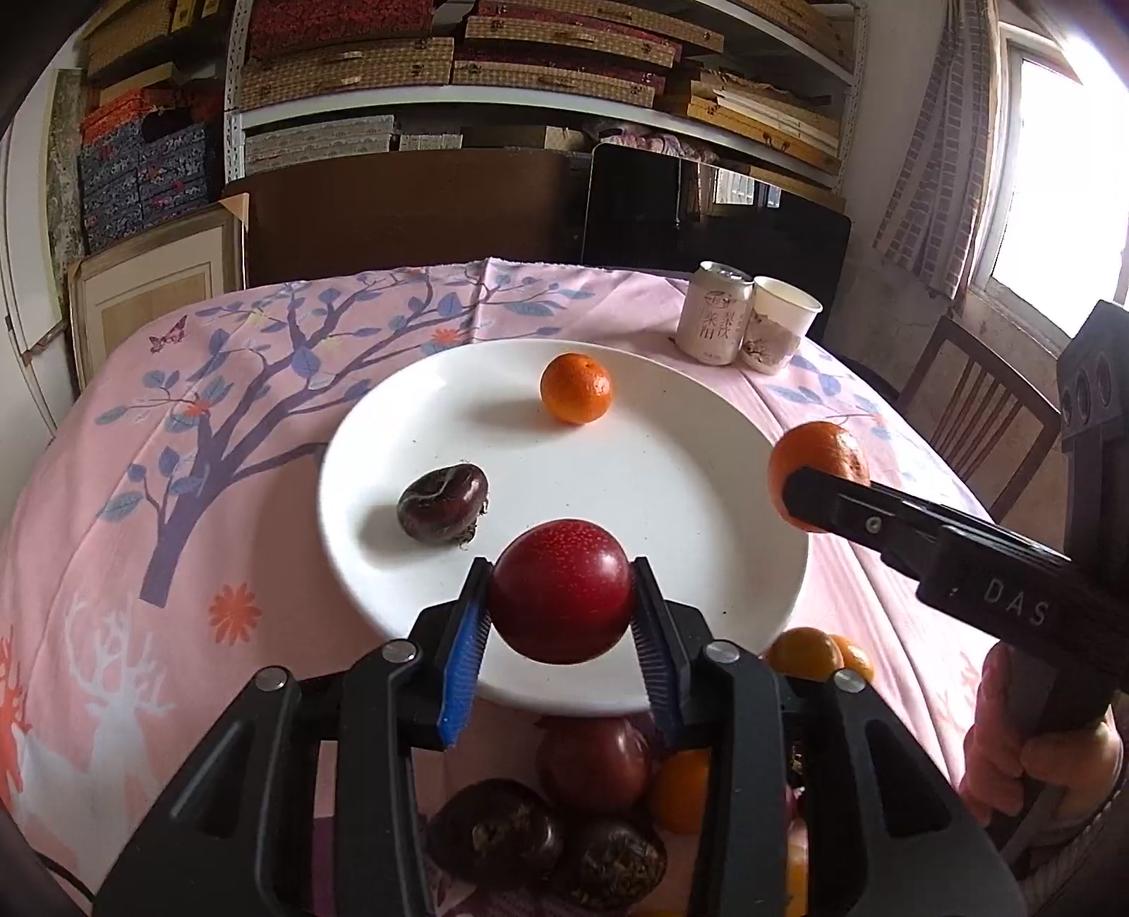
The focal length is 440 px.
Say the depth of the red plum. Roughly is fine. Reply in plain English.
10 cm from the camera.

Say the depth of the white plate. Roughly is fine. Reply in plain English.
25 cm from the camera.

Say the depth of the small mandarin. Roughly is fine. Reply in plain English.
26 cm from the camera.

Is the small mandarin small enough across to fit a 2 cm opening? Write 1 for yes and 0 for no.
0

